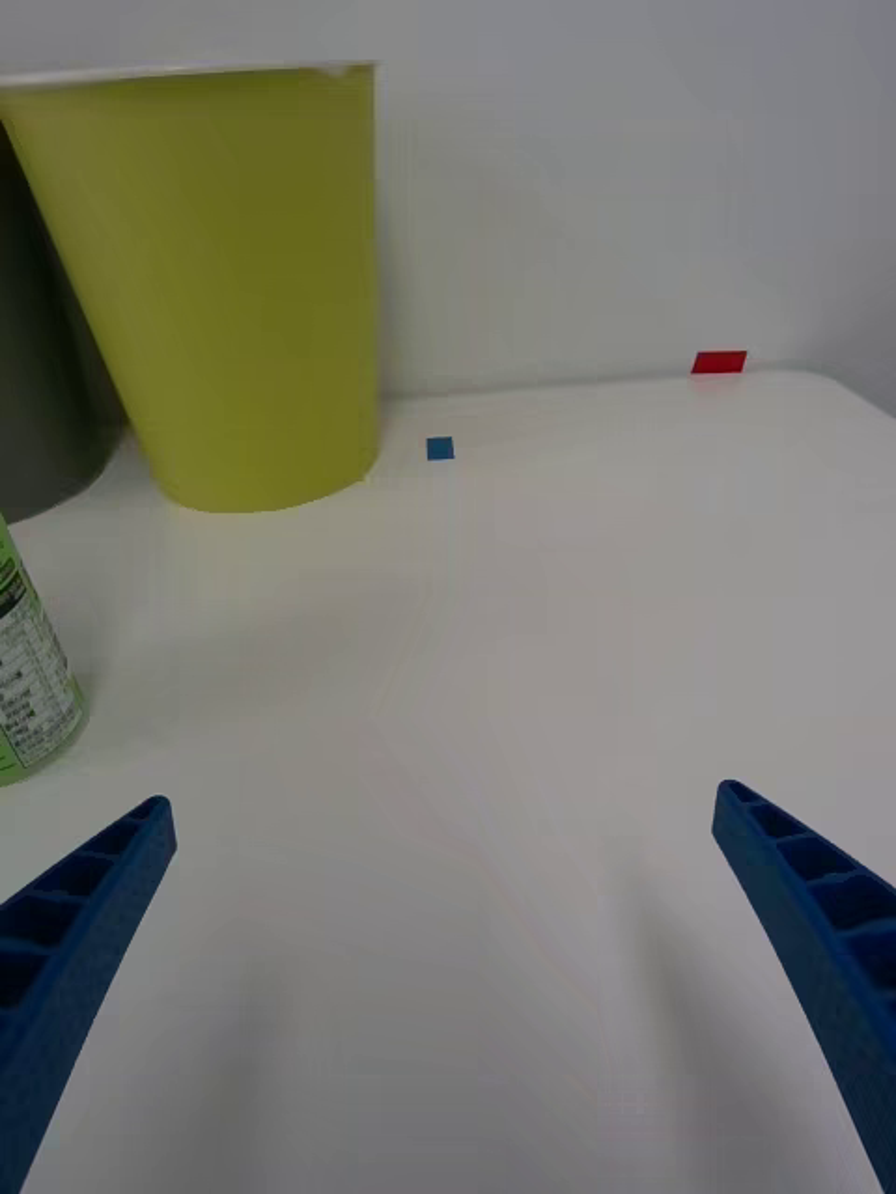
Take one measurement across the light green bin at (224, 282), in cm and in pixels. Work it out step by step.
True span ~ 23.0 cm
Edge pixels: (186, 74), (206, 510)
Span in pixels = sqrt((206 - 186)**2 + (510 - 74)**2) = 436 px
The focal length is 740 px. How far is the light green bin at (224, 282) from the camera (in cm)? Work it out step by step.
Depth = focal length * true span / span in pixels = 740 * 23.0 / 436 = 39.0 cm
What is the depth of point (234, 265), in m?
0.367
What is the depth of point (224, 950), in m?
0.228
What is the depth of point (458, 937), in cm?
22.8
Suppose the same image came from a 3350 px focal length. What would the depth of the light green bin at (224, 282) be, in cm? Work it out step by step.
Depth = focal length * true span / span in pixels = 3350 * 23.0 / 436 = 176.7 cm
